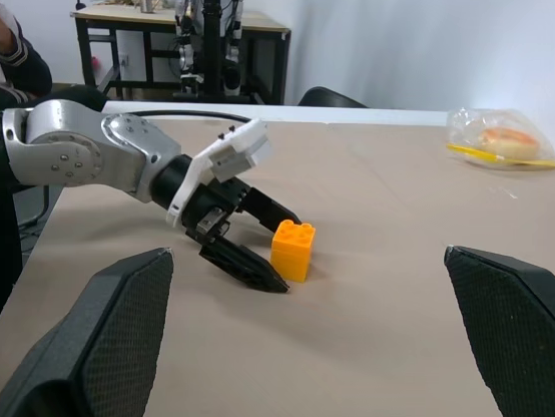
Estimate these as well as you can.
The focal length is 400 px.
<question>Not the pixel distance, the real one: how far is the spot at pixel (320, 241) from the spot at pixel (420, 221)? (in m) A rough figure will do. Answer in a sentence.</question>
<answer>From the spot at pixel (320, 241) to the spot at pixel (420, 221) it is 0.13 meters.</answer>
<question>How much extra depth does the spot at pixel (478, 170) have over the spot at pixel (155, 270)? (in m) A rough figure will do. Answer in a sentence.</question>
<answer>The camera's distance to the spot at pixel (478, 170) is greater than its distance to the spot at pixel (155, 270) by 0.51 meters.</answer>
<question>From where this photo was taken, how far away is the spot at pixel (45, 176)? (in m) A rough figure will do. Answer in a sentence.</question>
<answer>The spot at pixel (45, 176) sits 0.29 meters from the camera.</answer>
